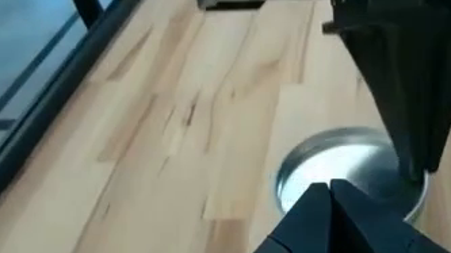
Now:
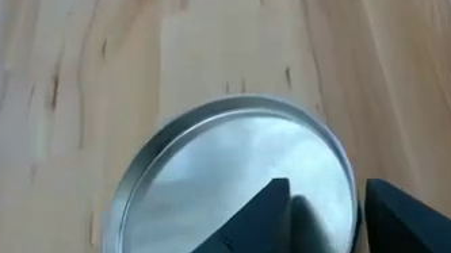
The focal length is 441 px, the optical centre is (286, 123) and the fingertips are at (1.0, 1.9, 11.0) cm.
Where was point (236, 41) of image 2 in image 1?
[335, 111]
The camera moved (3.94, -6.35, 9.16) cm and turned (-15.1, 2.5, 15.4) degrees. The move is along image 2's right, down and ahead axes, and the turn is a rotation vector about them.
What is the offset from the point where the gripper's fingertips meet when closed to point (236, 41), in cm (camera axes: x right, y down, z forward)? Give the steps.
In image 1: (335, 111)
Lens distortion: small
Without the rotation = (335, 111) rotated by (15.1, -2.5, -15.4) degrees = (296, -18)
Disparity in x = 296 - 236 = 60 px
Pixels from centre = 296 - 286 = 10 px
Depth = (focal length · move right - pixels from centre · move ahead) / disparity = (441 · 3.94 - 10 · 9.16) / 60 = (1737.54 - 91.6) / 60 = 1645.94 / 60 = 27.4 cm
Right of the camera = (x - centre x) · depth / focal length = (236 - 286) · 27.4 / 441 = -3.1 cm
Down from the camera = (y - centre y) · depth / focal length = (41 - 123) · 27.4 / 441 = -5.1 cm
From the fingertips = (right, down, depth) - fingertips = (-3.1, -5.1, 27.4) - (1.0, 1.9, 11.0) = (-4.1, -7.0, 16.4) cm
Between the fingers? no
